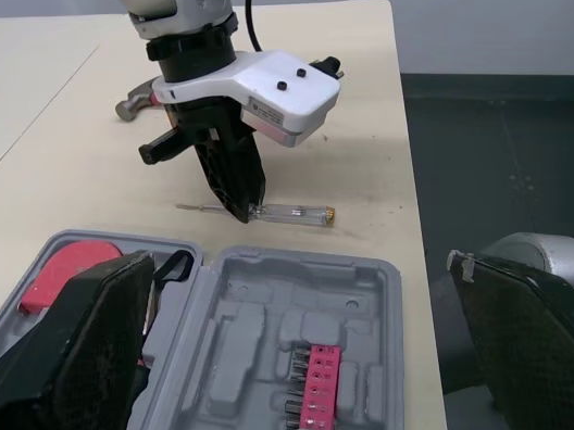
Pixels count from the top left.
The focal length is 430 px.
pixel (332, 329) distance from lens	24.0 cm
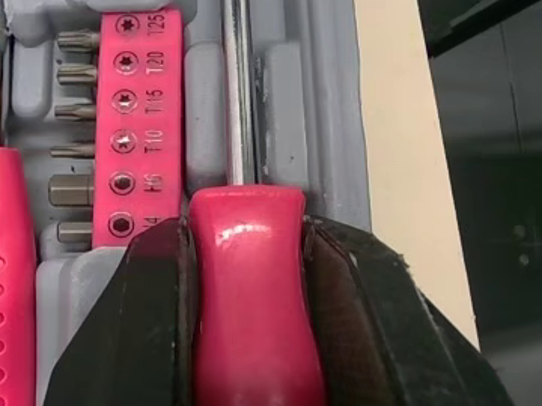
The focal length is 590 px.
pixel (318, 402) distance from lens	8.0 cm
